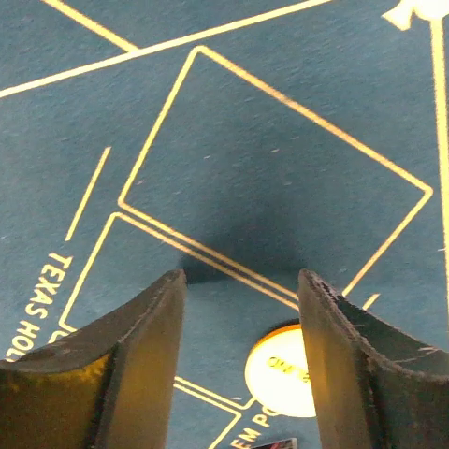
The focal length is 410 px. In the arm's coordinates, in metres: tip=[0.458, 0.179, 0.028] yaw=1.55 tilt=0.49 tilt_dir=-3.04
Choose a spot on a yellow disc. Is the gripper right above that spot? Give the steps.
Yellow disc: pixel (275, 371)
Going straight down, the gripper lands at: (239, 293)
Offset right in the picture ≈ 0.015 m
Offset up in the picture ≈ -0.036 m
Picture right, in the arm's axes = (cos(yaw), sin(yaw)) = (cos(1.55), sin(1.55)) = (0.021, 1.000)
Picture up, in the arm's axes = (-sin(yaw), cos(yaw)) = (-1.000, 0.021)
Move = offset right × picture right + offset up × picture up = 0.015 × (0.021, 1.000) + (-0.036) × (-1.000, 0.021) = (0.036, 0.014) m
Goal = tip + move = (0.458, 0.179) + (0.036, 0.014) = (0.494, 0.193) m
Distance to move = √(0.036² + 0.014²) = 0.039 m
Lined up (within 0.02 m)? 0.039 ≥ 0.02, so no
